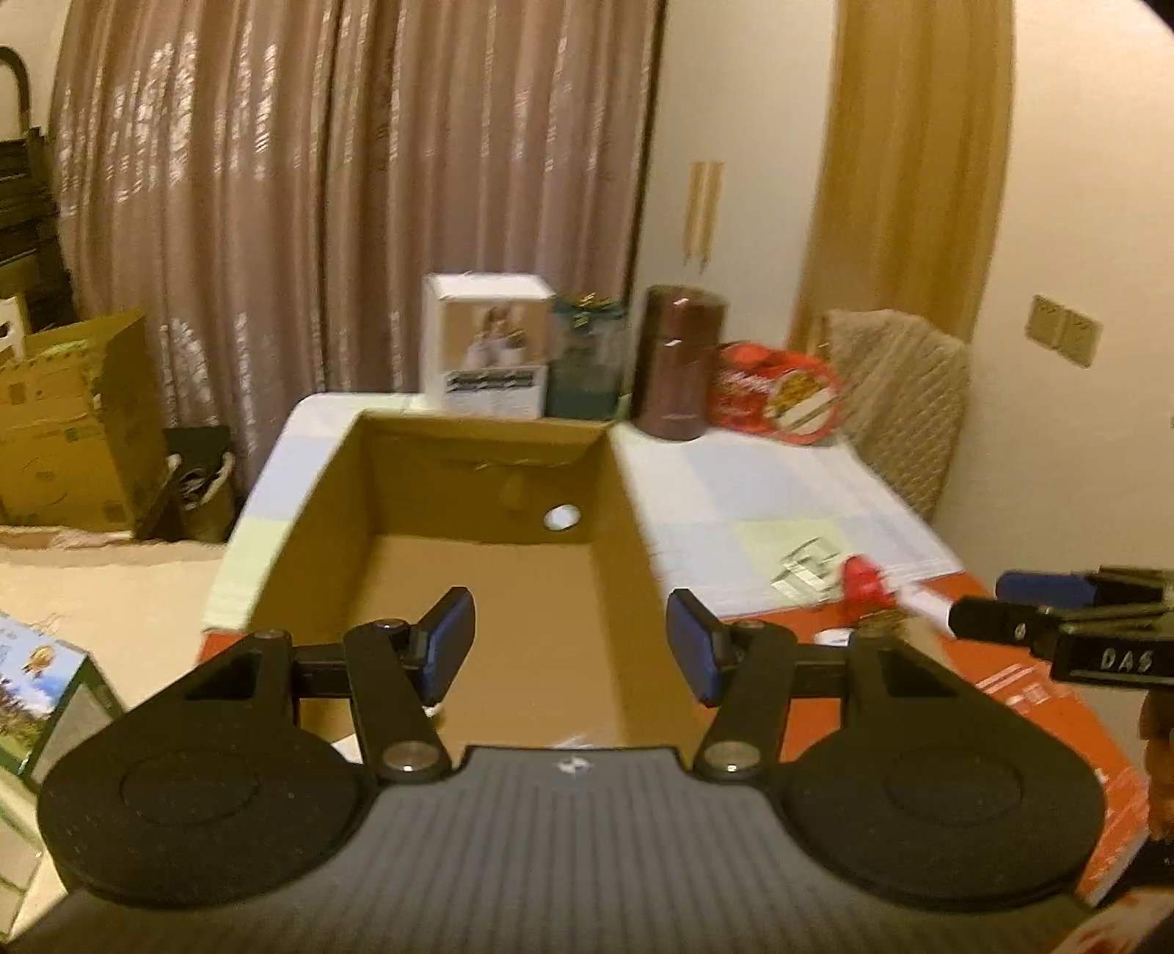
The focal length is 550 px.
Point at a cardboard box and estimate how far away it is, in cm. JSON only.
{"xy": [483, 349], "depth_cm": 61.7}
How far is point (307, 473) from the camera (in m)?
0.563
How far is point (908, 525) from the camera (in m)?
0.603
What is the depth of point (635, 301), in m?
1.548
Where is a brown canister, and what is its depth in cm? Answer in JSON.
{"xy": [682, 319], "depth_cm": 66.3}
